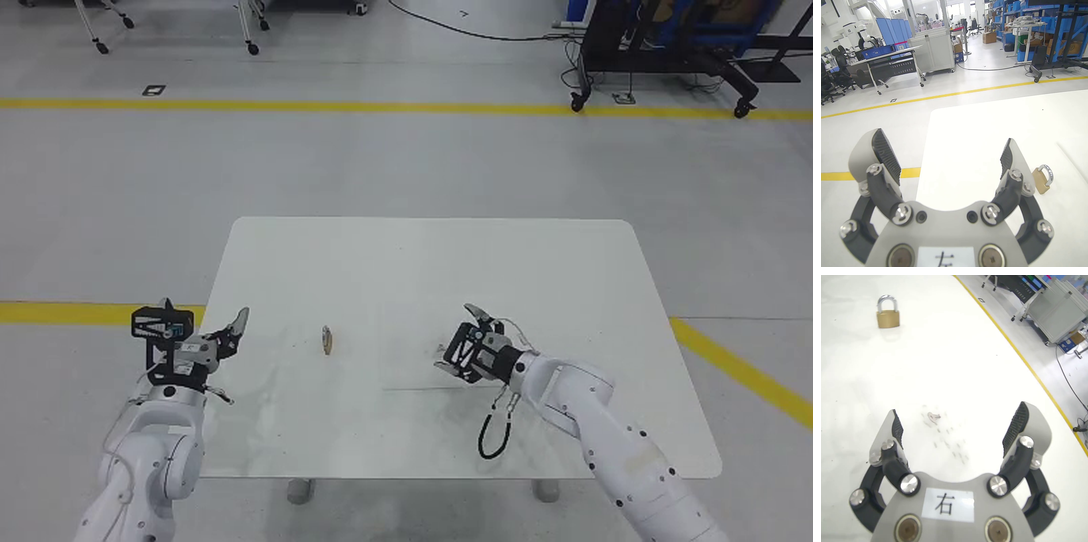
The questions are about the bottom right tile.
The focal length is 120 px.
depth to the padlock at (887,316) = 22 centimeters
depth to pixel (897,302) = 27 centimeters
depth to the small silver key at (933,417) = 20 centimeters
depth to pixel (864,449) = 16 centimeters
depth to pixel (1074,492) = 27 centimeters
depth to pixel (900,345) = 23 centimeters
